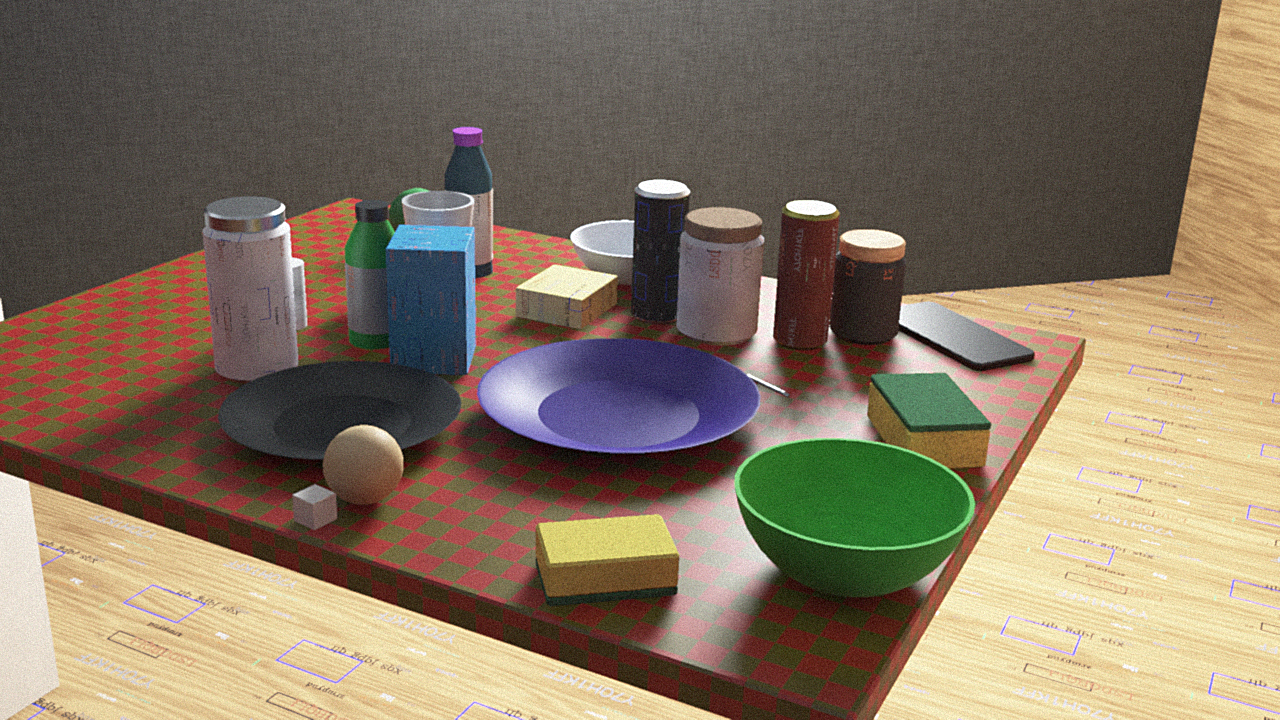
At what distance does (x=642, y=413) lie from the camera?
3.755 ft

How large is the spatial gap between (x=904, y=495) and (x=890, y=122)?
3.229 m

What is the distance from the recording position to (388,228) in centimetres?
124.3

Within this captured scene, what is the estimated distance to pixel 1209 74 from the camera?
4313 millimetres

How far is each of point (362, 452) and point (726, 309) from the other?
44.0 cm

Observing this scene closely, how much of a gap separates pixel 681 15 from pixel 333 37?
0.934 m

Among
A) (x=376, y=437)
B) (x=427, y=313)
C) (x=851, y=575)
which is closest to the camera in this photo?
(x=851, y=575)

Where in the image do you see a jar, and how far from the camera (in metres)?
[720,276], 1.272 metres

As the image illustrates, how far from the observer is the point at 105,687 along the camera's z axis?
7.551ft

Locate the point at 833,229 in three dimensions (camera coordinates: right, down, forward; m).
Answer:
(0.178, -0.120, 1.259)

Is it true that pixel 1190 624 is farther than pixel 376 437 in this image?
Yes

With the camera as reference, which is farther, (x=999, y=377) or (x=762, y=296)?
(x=762, y=296)

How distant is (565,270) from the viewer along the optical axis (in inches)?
55.03

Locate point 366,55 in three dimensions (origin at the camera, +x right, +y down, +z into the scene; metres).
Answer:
(-0.702, -0.782, 3.514)

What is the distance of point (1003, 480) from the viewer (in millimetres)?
1076

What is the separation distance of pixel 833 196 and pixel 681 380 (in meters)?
2.970

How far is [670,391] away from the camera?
1189 mm

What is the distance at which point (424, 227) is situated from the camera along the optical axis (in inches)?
48.50
